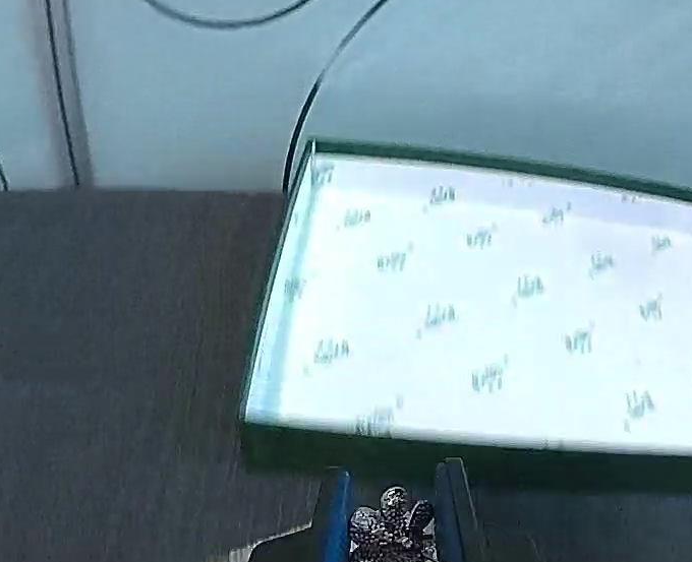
[INFO] the spot at pixel column 470, row 463 distance from viewpoint: 0.226 metres
[INFO] the spot at pixel column 280, row 428 observed depth: 0.220 metres
[INFO] the spot at pixel column 660, row 64 z distance from camera: 0.362 metres
[INFO] the spot at pixel column 315, row 137 camera distance: 0.413 metres
